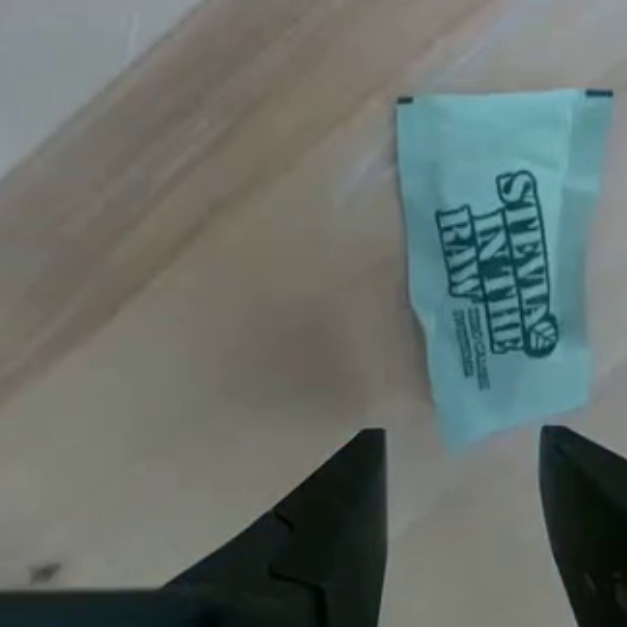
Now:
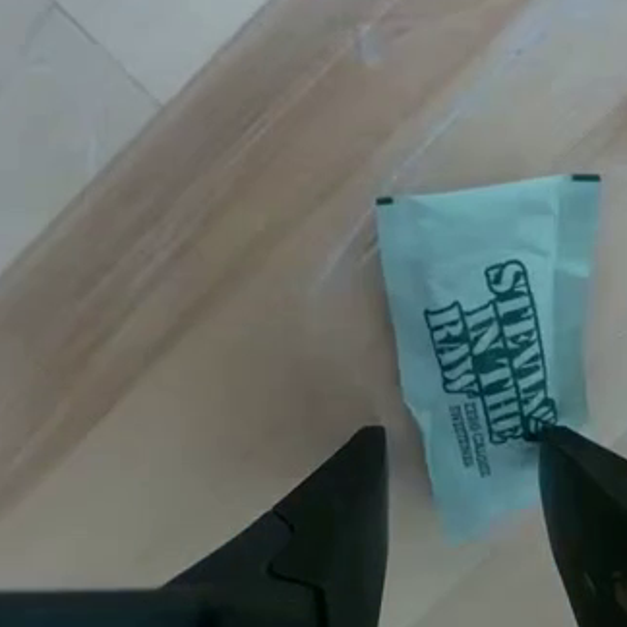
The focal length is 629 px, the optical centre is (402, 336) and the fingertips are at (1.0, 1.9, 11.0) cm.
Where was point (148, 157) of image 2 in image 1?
[189, 46]
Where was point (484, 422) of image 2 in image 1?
[486, 330]
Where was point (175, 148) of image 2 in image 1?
[217, 38]
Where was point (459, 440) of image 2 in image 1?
[461, 347]
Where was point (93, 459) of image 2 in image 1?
[107, 347]
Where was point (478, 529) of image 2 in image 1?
[476, 441]
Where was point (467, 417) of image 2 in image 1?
[470, 323]
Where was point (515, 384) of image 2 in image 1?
[518, 293]
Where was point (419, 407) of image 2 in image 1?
[425, 309]
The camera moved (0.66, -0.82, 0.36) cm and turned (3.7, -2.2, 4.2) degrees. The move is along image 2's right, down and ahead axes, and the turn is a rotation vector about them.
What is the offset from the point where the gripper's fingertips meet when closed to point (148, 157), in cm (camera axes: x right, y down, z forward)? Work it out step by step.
Match in image 1: (189, 46)
Lens distortion: small
With the camera's turn undone = (189, 46) rotated by (-3.7, 2.2, -4.2) degrees = (202, 112)
Disparity in x = 202 - 148 = 54 px
Pixels from centre = 202 - 402 = -200 px
Depth = (focal length * move right - pixels from centre * move ahead) / disparity = (629 * 0.66 - (-200) * 0.36) / 54 = (415.14 - (-72)) / 54 = 487.14 / 54 = 9.0 cm
Right of the camera = (x - centre x) * depth / focal length = (148 - 402) * 9.0 / 629 = -3.6 cm
Down from the camera = (y - centre y) * depth / focal length = (157 - 336) * 9.0 / 629 = -2.6 cm
From the fingertips = (right, down, depth) - fingertips = (-3.6, -2.6, 9.0) - (1.0, 1.9, 11.0) = (-4.6, -4.5, -2.0) cm
Would the fingertips close on that exact spot? no
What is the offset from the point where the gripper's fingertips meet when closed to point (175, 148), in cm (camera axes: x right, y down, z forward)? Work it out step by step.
Match in image 1: (217, 38)
Lens distortion: small
With the camera's turn undone = (217, 38) rotated by (-3.7, 2.2, -4.2) degrees = (229, 102)
Disparity in x = 229 - 175 = 54 px
Pixels from centre = 229 - 402 = -173 px
Depth = (focal length * move right - pixels from centre * move ahead) / disparity = (629 * 0.66 - (-173) * 0.36) / 54 = (415.14 - (-62.28)) / 54 = 477.42 / 54 = 8.8 cm
Right of the camera = (x - centre x) * depth / focal length = (175 - 402) * 8.8 / 629 = -3.2 cm
Down from the camera = (y - centre y) * depth / focal length = (148 - 336) * 8.8 / 629 = -2.6 cm
From the fingertips = (right, down, depth) - fingertips = (-3.2, -2.6, 8.8) - (1.0, 1.9, 11.0) = (-4.2, -4.5, -2.2) cm
Would the fingertips close on that exact spot? no
